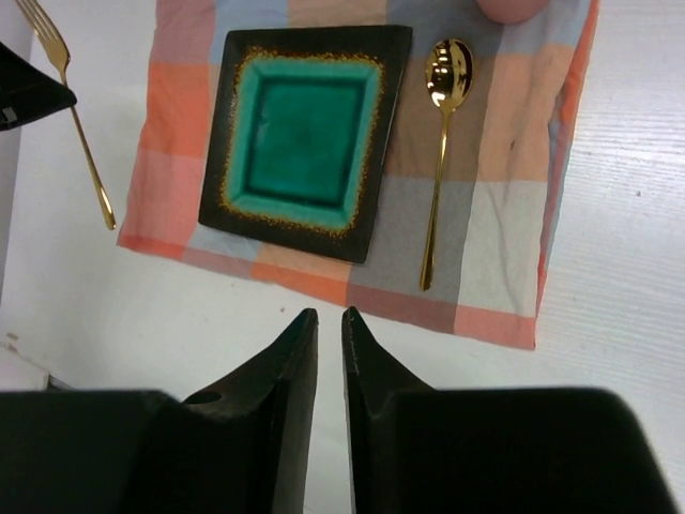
Operator: What lateral offset separates the plate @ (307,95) from the gripper's fingertips? [mm] Count right as positive.
Robot: -29
Operator: Work out how far the gripper fingertips are from the gold utensil @ (39,20). [mm]
Robot: 424
Operator: After a 160 mm push forward along its pointing axis, is the end effector still shy of the plate?
Robot: Yes
